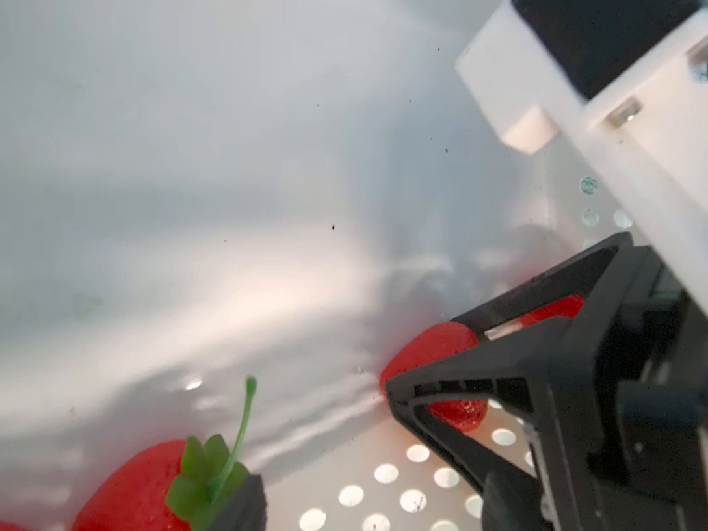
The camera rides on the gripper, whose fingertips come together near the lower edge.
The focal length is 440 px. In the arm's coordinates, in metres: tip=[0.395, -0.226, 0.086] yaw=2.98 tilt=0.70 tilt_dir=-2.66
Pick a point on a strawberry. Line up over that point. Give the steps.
Strawberry: at (138, 526)
Going straight down, the gripper lands at: (252, 398)
Error right in the image ≈ -0.039 m
Error up in the image ≈ -0.015 m
Image right, in the arm's axes = (cos(yaw), sin(yaw)) = (cos(2.98), sin(2.98)) = (-0.987, 0.161)
Image up, in the arm's axes = (-sin(yaw), cos(yaw)) = (-0.161, -0.987)
Move = error right × image right + error up × image up = -0.039 × (-0.987, 0.161) + (-0.015) × (-0.161, -0.987) = (0.041, 0.009) m
Target = tip + move = (0.395, -0.226) + (0.041, 0.009) = (0.436, -0.217) m
Length of the move = √(0.041² + 0.009²) = 0.042 m
Already lined up (within 0.02 m)? 0.042 ≥ 0.02, so no
